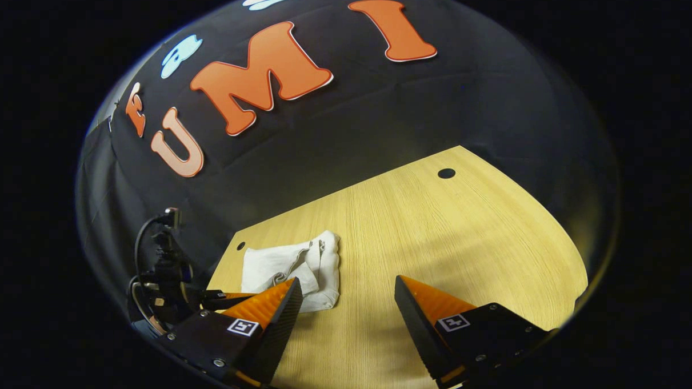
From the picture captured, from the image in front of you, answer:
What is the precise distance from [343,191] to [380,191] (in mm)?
156

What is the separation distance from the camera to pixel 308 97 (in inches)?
16.57

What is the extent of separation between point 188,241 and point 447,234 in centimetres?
116.5

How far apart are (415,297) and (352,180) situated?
0.56 metres

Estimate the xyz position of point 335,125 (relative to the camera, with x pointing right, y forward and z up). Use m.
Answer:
(-0.030, 0.491, 0.226)

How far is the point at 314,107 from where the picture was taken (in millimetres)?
444

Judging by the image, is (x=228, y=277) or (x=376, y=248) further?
(x=228, y=277)

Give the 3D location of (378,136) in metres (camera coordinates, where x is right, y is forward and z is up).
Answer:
(0.098, 0.521, 0.200)

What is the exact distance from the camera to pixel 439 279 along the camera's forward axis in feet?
0.84

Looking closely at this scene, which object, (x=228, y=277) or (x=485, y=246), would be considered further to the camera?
(x=228, y=277)

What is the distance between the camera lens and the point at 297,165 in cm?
58.5

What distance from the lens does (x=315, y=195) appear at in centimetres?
68.6

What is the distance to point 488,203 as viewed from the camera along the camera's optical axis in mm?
317

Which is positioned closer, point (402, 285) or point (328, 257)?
point (402, 285)

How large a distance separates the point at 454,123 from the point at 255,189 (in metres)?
0.76

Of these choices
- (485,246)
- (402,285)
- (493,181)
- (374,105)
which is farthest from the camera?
(374,105)

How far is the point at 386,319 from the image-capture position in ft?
0.79

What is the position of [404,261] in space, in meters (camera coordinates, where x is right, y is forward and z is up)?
(0.116, 0.326, -0.149)

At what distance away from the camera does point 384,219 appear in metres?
0.45

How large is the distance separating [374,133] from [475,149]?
1.210 ft

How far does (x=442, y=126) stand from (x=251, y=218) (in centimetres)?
88.0

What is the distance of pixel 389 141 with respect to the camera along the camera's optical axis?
535 millimetres

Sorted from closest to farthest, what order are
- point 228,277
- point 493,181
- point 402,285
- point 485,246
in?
point 402,285 < point 485,246 < point 493,181 < point 228,277
